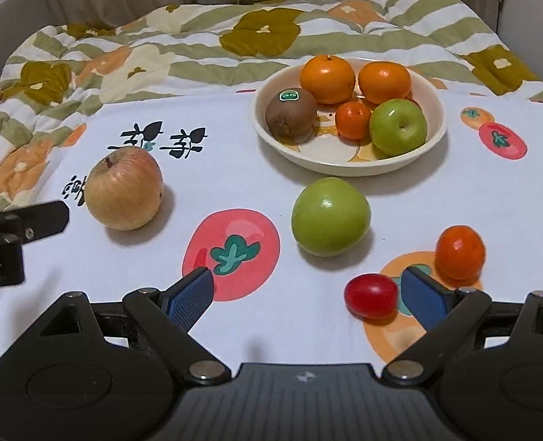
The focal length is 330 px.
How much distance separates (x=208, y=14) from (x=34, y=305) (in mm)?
1117

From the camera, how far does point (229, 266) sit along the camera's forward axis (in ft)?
0.832

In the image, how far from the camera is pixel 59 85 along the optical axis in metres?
0.898

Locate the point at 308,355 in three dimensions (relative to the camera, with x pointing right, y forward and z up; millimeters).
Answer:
(22, 204, -87)

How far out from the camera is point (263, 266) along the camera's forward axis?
25.0 cm

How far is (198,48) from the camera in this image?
0.893m

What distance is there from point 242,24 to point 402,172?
904 mm

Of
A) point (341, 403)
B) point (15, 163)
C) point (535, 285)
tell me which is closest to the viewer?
point (341, 403)

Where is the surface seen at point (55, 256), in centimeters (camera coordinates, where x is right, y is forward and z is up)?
(-21.1, 27.9, -4.0)

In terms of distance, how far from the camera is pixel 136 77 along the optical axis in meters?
0.841

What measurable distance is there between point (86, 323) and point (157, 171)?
217 mm

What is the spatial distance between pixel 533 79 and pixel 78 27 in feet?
5.574

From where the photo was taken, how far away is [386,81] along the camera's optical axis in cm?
31.3

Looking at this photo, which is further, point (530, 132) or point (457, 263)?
point (530, 132)

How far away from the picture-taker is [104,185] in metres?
0.243

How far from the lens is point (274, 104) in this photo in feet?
1.003

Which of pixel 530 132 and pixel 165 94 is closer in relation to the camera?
pixel 530 132

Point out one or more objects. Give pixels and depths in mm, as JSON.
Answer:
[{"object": "floral striped quilt", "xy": [264, 31], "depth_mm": 884}]
